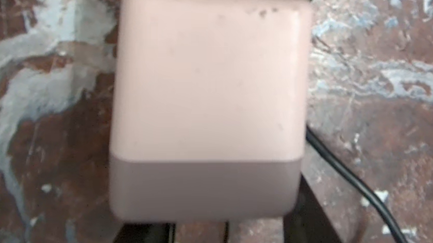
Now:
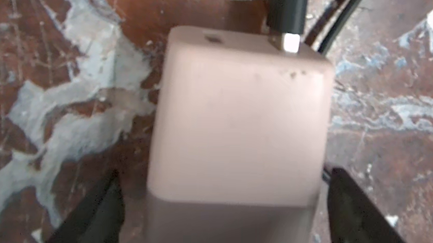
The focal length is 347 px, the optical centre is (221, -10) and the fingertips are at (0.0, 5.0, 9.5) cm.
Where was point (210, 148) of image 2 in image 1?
[176, 95]
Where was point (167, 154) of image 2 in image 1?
[127, 107]
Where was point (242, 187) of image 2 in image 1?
[211, 139]
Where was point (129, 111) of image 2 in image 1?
[91, 68]
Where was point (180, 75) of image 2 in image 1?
[135, 17]
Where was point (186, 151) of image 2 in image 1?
[147, 103]
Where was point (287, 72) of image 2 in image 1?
[256, 11]
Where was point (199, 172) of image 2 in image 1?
[162, 127]
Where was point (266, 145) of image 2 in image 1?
[236, 94]
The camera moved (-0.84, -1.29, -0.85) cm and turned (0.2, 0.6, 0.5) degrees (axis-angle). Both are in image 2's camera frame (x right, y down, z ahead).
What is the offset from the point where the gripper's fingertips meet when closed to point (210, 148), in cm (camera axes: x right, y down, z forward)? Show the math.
Match in image 1: (176, 95)
Lens distortion: small
Without the rotation = (176, 95) rotated by (-0.2, -0.6, -0.5) degrees = (173, 97)
Disparity in y = 97 − 148 = -51 px
Pixels from centre = 97 − (-10) = 107 px
Depth = (focal length × move down − pixels from centre × move ahead) ÷ disparity = (347 × (-1.29) − 107 × (-0.85)) ÷ (-51) = (-447.63 − (-90.95)) ÷ (-51) = -356.68 ÷ (-51) = 7.0 cm
Right of the camera ≈ -0.2 cm
Down from the camera ≈ 3.0 cm
Offset = (right, down, depth) − fingertips = (-0.2, 3.0, 7.0) − (0.0, 5.0, 9.5) = (-0.2, -2.0, -2.5) cm
Between the fingers? no
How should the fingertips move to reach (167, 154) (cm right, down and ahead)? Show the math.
Match in image 1: (127, 107)
Lens distortion: small
Without the rotation = (127, 107) rotated by (-0.2, -0.6, -0.5) degrees = (124, 110)
Disparity in y = 110 − 154 = -44 px
Pixels from centre = 110 − (-10) = 120 px
Depth = (focal length × move down − pixels from centre × move ahead) ÷ disparity = (347 × (-1.29) − 120 × (-0.85)) ÷ (-44) = (-447.63 − (-102)) ÷ (-44) = -345.63 ÷ (-44) = 7.9 cm
Right of the camera ≈ -1.2 cm
Down from the camera ≈ 3.5 cm
Offset = (right, down, depth) − fingertips = (-1.2, 3.5, 7.9) − (0.0, 5.0, 9.5) = (-1.2, -1.5, -1.6) cm
Between the fingers? no
